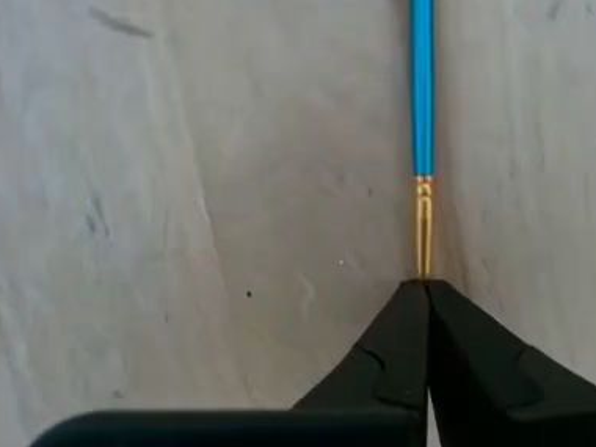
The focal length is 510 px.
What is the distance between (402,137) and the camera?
0.287 ft

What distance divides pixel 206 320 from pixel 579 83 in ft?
0.261

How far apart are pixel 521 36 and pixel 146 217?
7.3cm

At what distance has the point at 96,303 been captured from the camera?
0.097 metres

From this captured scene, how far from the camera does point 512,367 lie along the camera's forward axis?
0.064 meters

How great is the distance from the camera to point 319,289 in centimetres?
9.4

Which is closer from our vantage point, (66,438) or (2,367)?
(66,438)

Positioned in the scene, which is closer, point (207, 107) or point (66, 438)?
point (66, 438)

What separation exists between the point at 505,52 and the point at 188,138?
57 millimetres

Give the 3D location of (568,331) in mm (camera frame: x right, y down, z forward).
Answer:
(52, 21, 91)

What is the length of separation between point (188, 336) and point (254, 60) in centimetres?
5.1

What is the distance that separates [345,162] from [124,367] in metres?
0.055

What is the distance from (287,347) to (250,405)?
0.014m

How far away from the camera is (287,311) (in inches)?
3.74

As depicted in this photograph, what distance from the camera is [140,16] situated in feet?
0.287

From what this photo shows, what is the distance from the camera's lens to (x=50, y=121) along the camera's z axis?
3.62 inches

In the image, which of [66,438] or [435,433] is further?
[435,433]

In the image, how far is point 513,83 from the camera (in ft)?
0.276

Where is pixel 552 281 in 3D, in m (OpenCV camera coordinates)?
(0.048, 0.011, 0.090)

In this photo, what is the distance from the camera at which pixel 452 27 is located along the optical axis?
0.274 ft

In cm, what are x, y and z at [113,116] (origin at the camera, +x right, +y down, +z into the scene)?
(-3.1, -1.8, 9.1)
